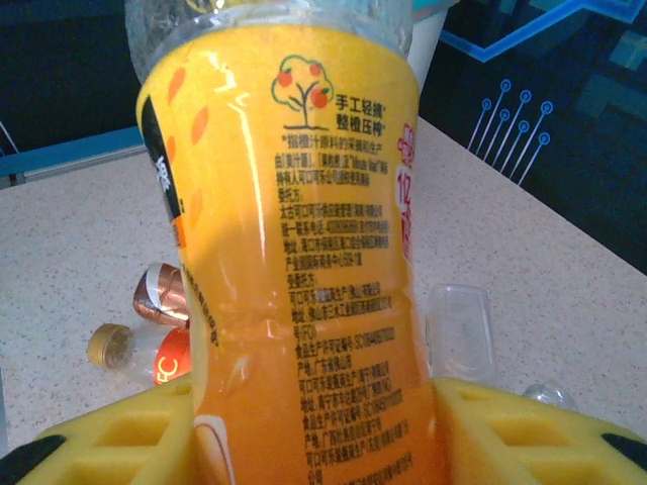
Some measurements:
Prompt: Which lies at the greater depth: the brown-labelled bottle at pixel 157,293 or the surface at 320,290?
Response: brown-labelled bottle at pixel 157,293

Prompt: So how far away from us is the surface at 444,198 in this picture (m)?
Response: 0.594

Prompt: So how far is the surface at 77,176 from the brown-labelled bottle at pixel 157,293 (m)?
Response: 0.319

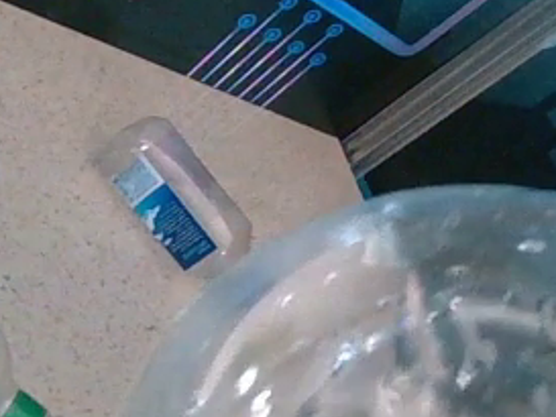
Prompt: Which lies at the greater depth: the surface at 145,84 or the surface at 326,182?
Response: surface at 326,182

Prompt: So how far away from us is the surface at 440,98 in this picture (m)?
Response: 0.938

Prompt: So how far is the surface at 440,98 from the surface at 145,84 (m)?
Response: 0.366

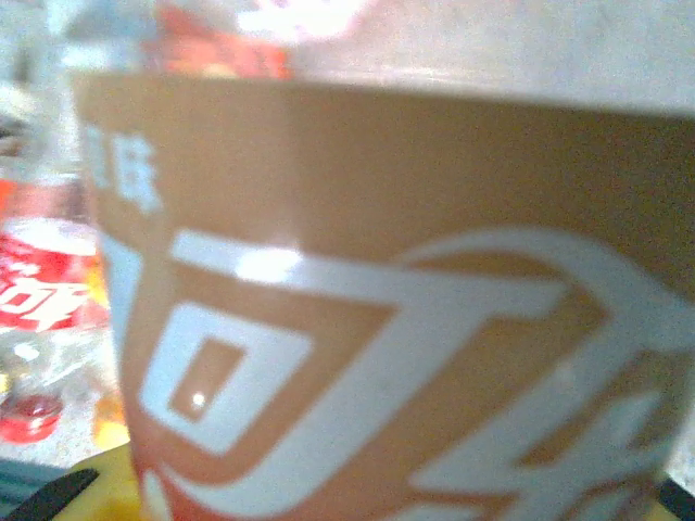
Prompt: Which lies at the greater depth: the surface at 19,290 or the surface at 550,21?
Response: surface at 19,290

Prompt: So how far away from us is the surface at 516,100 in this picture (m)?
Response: 0.163

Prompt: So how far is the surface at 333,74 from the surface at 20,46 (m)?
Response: 0.241

